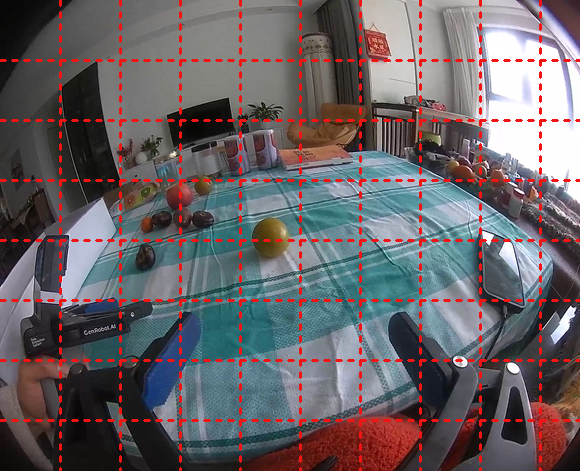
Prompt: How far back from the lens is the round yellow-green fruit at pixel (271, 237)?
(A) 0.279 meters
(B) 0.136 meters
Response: (A) 0.279 meters

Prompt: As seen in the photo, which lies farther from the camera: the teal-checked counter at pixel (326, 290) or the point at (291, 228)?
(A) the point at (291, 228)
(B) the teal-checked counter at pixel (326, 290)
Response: (A) the point at (291, 228)

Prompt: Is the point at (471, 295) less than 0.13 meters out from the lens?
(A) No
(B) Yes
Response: (A) No

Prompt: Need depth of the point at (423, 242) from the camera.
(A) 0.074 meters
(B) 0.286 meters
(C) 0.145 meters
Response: (B) 0.286 meters

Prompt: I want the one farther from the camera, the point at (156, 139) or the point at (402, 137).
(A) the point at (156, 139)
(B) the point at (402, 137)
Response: (A) the point at (156, 139)

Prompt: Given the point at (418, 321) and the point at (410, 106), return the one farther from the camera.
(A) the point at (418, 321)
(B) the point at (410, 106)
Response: (B) the point at (410, 106)

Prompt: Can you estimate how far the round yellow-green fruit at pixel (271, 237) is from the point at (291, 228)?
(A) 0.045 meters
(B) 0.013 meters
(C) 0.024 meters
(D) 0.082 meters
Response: (D) 0.082 meters

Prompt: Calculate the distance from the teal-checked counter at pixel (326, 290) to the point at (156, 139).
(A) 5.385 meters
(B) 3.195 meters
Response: (B) 3.195 meters

